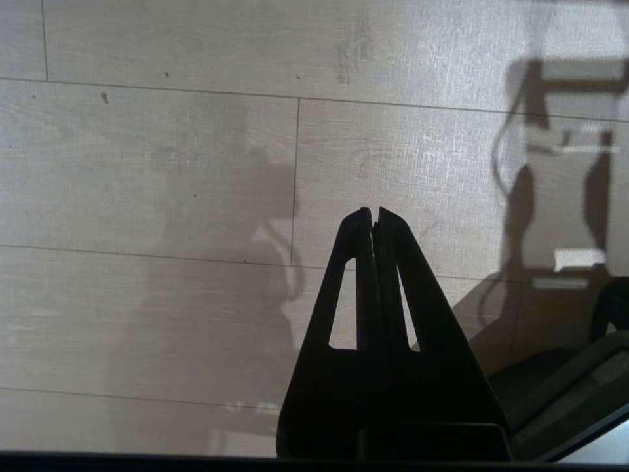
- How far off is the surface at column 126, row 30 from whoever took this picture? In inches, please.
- About 18.9 in from the camera.
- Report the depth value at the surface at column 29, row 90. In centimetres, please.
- Close to 50.0 cm.
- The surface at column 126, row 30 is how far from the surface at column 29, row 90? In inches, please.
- Around 5.3 in.
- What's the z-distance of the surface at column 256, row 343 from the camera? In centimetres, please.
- Approximately 54.3 cm.
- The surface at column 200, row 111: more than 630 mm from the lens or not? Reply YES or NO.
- NO
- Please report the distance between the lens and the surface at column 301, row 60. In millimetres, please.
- I'd say 471 mm.
